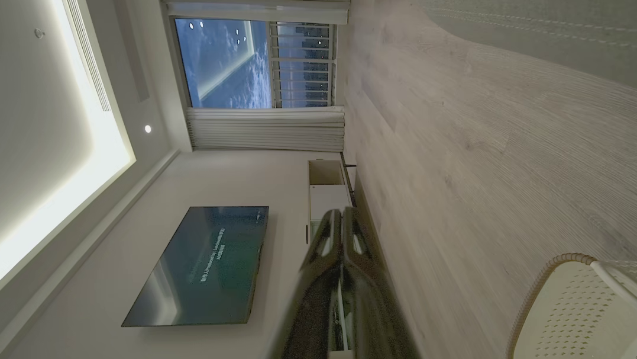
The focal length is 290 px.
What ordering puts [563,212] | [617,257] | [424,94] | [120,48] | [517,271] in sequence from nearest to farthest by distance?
[617,257], [563,212], [517,271], [424,94], [120,48]

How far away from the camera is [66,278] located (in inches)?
87.48

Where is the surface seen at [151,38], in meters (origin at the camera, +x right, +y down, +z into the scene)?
(-1.950, -1.648, 3.500)

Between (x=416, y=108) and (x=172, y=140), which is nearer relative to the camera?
(x=416, y=108)

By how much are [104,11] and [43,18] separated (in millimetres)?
662

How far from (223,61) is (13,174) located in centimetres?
236.1

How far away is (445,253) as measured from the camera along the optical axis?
1.05 metres

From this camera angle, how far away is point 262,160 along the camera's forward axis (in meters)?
3.70

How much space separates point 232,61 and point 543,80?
3.82 m

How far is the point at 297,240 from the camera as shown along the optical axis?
2403 mm

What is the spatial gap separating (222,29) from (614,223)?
4.10m

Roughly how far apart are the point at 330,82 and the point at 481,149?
3252 millimetres

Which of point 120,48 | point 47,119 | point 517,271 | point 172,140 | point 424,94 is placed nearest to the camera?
point 517,271

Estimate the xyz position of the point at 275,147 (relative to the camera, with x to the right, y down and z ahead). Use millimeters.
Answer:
(-556, -425, 3948)

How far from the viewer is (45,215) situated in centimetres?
252.6

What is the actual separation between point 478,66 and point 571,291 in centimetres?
62.5

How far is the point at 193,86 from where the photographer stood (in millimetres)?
3942

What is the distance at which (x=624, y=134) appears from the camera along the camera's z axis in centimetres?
40.4

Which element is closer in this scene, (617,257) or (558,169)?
(617,257)

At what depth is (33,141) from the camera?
2.48m

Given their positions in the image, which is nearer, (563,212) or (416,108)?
(563,212)

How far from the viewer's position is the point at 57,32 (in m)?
2.66

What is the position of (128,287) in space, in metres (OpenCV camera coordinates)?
(-1.296, 0.739, 2.113)
